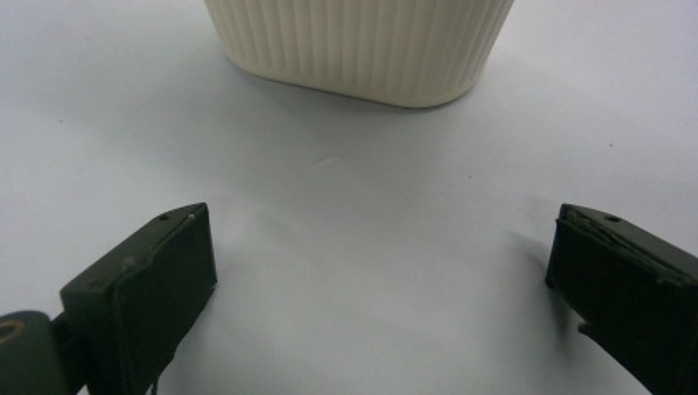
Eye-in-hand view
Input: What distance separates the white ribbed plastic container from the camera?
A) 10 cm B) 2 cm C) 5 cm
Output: A) 10 cm
